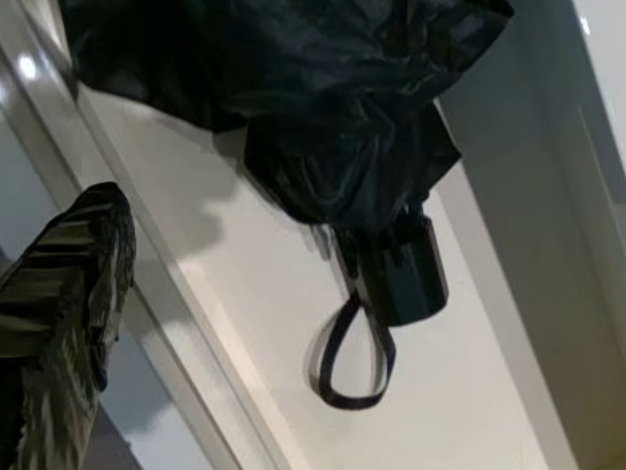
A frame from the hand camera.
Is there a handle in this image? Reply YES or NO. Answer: YES
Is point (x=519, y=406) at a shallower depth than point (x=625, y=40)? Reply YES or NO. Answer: NO
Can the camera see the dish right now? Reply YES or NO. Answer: NO
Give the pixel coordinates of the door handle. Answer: no door handle visible
